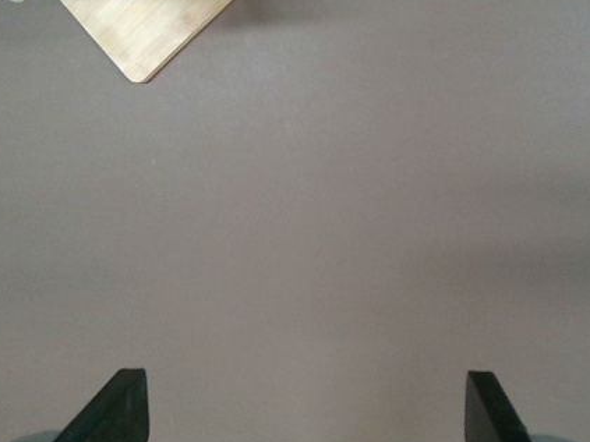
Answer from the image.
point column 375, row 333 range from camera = 638 millimeters
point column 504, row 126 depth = 572 millimeters
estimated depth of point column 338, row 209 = 618 millimeters
